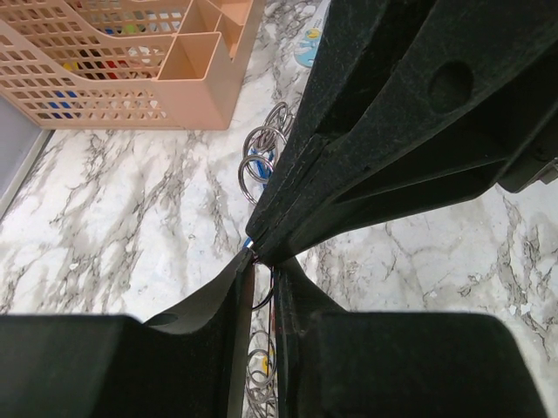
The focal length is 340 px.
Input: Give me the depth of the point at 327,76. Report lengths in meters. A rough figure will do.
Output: Looking through the camera, the point at 327,76 is about 0.08 meters away.
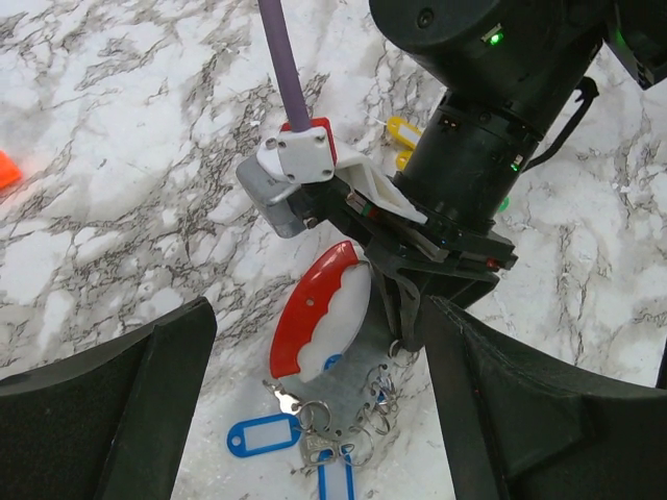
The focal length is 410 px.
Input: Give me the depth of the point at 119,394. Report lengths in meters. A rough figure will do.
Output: Looking through the camera, the point at 119,394 is about 0.08 meters away.
